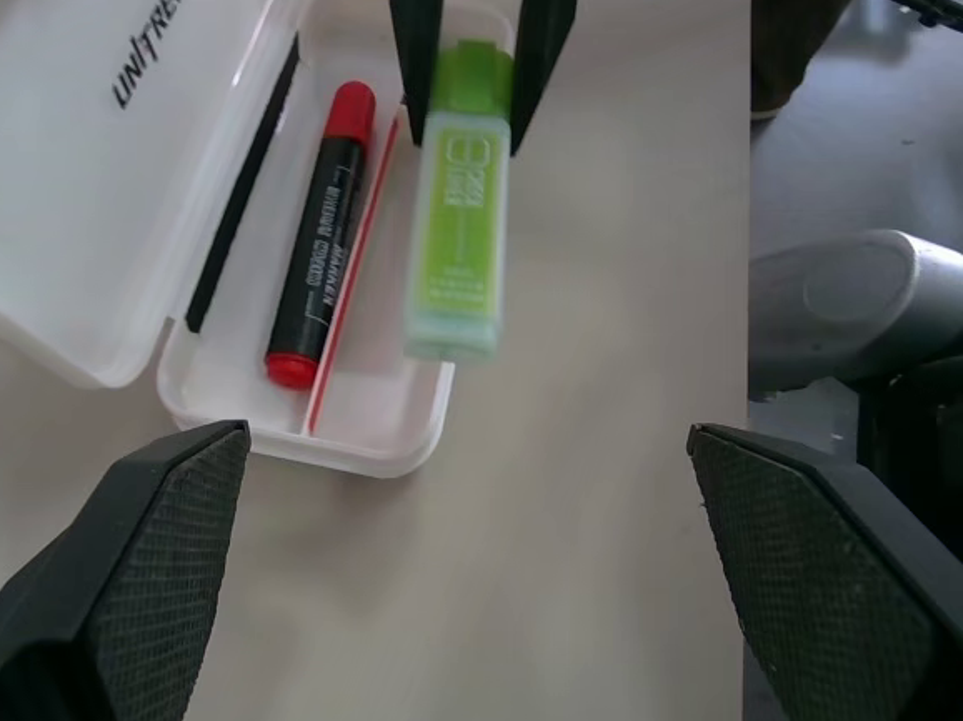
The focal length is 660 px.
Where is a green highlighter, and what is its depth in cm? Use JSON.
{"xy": [454, 317], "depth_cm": 13.6}
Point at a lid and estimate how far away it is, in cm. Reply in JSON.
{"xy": [75, 142], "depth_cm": 16.1}
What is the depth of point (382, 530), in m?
0.191
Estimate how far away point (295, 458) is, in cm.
19.5
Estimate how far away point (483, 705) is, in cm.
17.2
